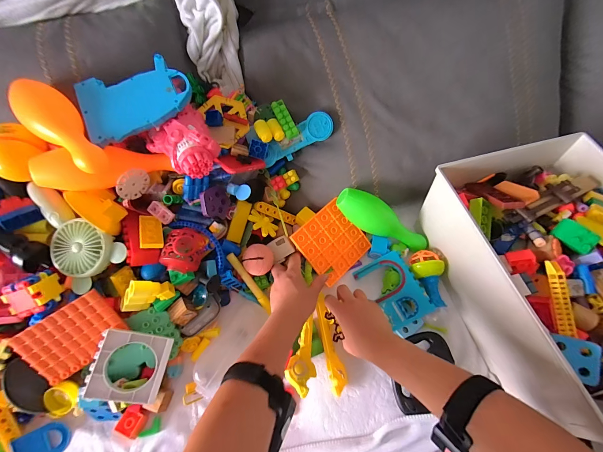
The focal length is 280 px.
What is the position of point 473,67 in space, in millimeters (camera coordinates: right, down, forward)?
(326, -299, 538)

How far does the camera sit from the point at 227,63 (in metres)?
0.551

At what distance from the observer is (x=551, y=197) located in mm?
462

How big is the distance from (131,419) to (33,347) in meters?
0.177

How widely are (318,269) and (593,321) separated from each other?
0.399m

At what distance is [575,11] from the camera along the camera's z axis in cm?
62.0

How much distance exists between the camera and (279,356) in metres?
0.357

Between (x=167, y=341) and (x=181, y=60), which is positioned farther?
(x=181, y=60)

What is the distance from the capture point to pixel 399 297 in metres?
0.509

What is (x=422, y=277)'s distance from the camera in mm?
522

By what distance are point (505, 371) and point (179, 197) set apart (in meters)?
0.593

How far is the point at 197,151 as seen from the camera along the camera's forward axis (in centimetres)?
40.3

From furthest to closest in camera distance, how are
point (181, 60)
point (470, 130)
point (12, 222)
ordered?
1. point (470, 130)
2. point (181, 60)
3. point (12, 222)

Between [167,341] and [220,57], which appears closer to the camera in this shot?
[167,341]

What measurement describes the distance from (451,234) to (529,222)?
10.7cm

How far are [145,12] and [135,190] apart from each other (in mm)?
296

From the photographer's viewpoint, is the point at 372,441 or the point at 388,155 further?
the point at 388,155

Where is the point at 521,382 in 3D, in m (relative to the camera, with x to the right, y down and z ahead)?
(0.321, 0.227, 0.415)

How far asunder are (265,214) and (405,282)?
11.51 inches

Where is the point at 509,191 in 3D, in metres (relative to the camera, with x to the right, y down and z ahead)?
(0.339, -0.057, 0.465)

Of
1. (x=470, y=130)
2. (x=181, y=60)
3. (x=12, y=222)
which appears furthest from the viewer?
(x=470, y=130)

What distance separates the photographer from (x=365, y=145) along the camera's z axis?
0.540 metres

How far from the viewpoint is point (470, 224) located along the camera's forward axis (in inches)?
16.83
